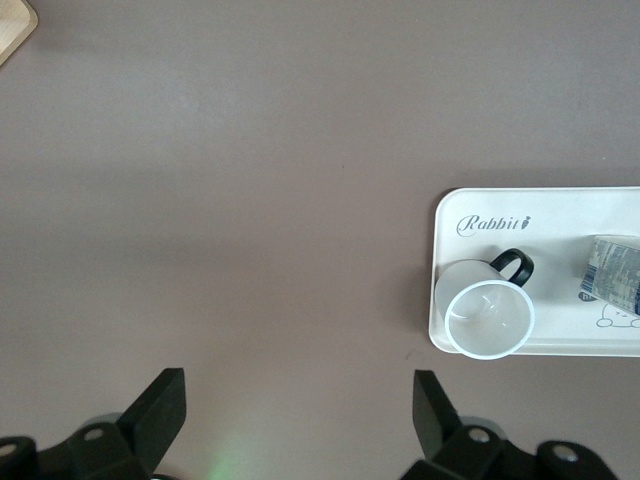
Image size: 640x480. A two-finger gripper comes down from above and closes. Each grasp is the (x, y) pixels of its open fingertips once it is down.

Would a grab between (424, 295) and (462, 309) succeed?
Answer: Yes

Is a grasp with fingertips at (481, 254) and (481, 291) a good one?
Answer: Yes

